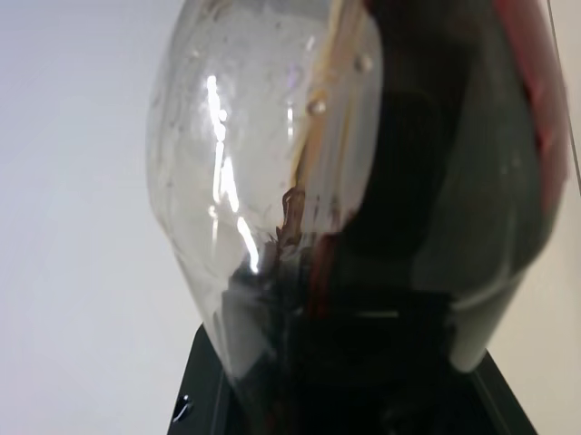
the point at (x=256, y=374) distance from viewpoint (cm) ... 6
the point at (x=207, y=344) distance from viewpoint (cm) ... 7
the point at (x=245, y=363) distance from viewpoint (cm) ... 7
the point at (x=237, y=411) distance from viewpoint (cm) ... 6
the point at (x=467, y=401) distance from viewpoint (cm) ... 7
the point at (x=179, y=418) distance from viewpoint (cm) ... 6
